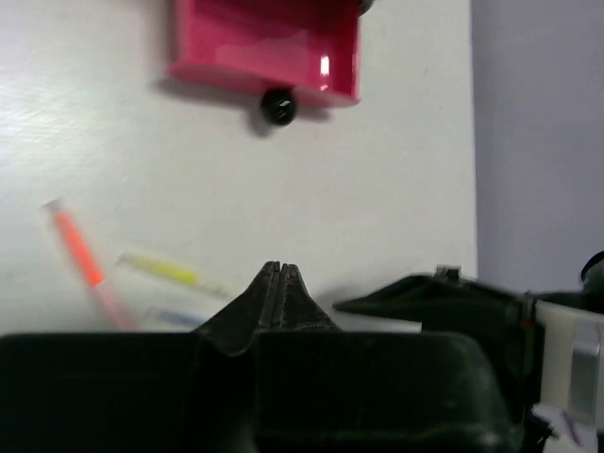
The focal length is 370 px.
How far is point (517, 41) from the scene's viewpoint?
0.60m

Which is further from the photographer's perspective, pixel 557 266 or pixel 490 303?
pixel 557 266

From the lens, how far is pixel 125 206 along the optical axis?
0.24 m

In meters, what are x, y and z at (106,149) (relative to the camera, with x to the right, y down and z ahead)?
(-0.117, -0.050, 0.229)

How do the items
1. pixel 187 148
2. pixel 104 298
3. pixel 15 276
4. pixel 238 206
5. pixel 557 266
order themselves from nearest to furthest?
1. pixel 15 276
2. pixel 104 298
3. pixel 187 148
4. pixel 238 206
5. pixel 557 266

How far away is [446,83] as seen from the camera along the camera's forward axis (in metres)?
0.55

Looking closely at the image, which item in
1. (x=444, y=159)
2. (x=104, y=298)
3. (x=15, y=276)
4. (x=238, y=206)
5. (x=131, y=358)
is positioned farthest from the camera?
(x=444, y=159)

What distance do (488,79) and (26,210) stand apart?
0.70m

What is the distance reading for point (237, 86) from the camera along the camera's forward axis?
0.27m

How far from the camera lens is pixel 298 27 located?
326 mm

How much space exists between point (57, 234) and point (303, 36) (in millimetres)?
258

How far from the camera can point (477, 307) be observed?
8.64 inches

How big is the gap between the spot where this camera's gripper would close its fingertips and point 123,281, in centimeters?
13.8

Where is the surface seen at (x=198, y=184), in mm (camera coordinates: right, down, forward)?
(-71, -34, 273)

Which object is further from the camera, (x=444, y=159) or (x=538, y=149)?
(x=538, y=149)

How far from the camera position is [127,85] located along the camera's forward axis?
0.777 ft

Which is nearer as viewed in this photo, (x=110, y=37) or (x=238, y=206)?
(x=110, y=37)

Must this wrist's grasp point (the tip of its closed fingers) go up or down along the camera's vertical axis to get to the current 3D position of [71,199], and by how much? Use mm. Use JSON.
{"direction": "up", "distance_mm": 35}

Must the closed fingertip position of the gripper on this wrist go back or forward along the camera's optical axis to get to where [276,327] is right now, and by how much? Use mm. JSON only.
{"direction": "back", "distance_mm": 68}

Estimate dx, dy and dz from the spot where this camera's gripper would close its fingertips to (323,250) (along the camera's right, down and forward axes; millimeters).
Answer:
(33, 3, 218)

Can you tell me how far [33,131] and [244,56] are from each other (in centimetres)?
16.0

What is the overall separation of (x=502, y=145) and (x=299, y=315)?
0.67 meters

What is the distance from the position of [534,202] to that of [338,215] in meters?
0.42

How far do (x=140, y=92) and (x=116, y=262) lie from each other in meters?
0.11

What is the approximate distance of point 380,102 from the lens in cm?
43.3

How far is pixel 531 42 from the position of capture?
1.938ft

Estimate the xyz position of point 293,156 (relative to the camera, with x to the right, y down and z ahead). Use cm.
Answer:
(-0.1, -6.7, 33.9)
